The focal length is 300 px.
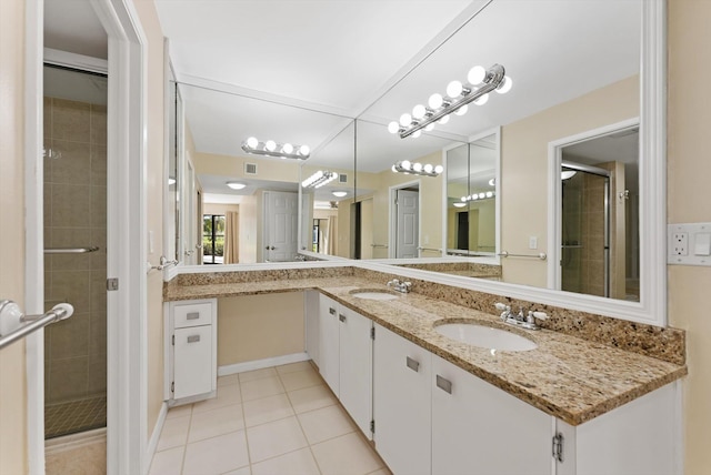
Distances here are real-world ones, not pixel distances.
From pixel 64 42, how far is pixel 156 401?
2163mm

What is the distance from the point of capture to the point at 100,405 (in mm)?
2078

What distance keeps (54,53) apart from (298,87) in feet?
5.05

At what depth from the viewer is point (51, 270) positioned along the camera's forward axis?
2.10 meters

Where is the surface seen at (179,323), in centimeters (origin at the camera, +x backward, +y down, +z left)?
(-202, 58, 119)

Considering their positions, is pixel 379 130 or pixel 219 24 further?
pixel 379 130

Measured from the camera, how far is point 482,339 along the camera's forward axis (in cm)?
143

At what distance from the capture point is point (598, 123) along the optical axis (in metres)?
1.15

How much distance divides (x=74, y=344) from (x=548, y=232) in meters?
3.11

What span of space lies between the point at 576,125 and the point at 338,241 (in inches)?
88.5

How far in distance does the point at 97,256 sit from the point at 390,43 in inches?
102

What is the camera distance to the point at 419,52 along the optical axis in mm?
2100

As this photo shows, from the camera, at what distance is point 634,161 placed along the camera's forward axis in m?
1.03

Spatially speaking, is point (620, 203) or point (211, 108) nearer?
point (620, 203)

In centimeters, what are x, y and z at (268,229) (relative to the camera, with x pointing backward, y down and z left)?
(-287, -8, 84)

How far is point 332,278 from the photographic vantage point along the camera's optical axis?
9.66 feet

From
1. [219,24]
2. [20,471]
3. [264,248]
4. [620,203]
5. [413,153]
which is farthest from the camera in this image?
[264,248]

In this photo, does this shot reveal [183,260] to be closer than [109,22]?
No

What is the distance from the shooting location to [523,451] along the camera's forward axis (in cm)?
83

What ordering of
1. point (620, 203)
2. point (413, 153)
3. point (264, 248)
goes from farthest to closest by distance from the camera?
point (264, 248), point (413, 153), point (620, 203)

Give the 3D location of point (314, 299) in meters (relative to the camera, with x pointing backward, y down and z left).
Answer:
(-2.73, 0.56, 0.37)

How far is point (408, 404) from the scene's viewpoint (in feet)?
4.27

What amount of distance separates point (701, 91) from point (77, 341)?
3.50 m
